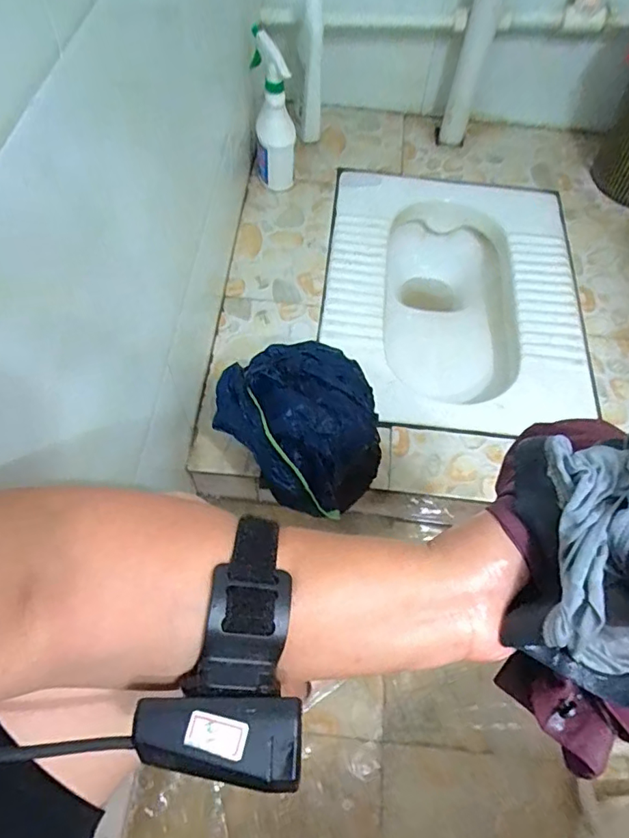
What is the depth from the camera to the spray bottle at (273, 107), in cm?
86.2
